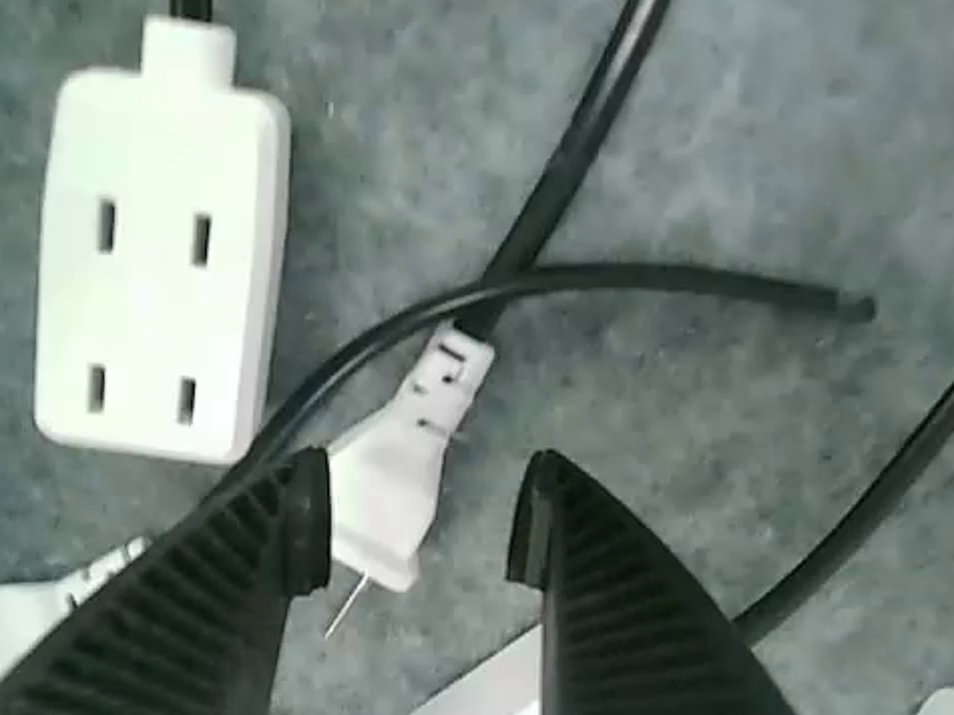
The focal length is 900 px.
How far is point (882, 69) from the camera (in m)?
0.126
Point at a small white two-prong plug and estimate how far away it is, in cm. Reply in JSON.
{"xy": [400, 466], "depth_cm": 13.6}
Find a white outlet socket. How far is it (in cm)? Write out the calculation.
Location: (159, 298)
Edges: (141, 452), (182, 22)
Apparent size = √((182 - 141)² + (452 - 22)²) = 432 px
Real size ≈ 5.7 cm
Distance = focal length × real size / apparent size = 900 × 5.7 / 432 = 11.9 cm
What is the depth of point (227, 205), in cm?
11.7
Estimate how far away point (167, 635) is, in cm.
9.5
